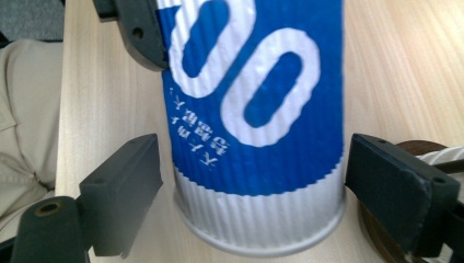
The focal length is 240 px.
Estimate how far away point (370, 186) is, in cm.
7.9
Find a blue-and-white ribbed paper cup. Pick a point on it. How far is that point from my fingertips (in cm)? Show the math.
Where the fingertips would meet: at (250, 145), depth ≈ 11.2 cm
Blue-and-white ribbed paper cup: at (252, 79), depth ≈ 5.5 cm
Ahead = object depth − fingertip depth = 5.5 − 11.2 = -5.7 cm
Right of the fingertips ≈ -0.4 cm
Down from the fingertips ≈ -1.8 cm
Straight-line distance = √(ahead² + right² + down²) = √((-5.7)² + (-0.4)² + (-1.8)²) = 6.0 cm
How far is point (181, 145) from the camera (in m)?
0.069
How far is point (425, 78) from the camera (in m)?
0.223
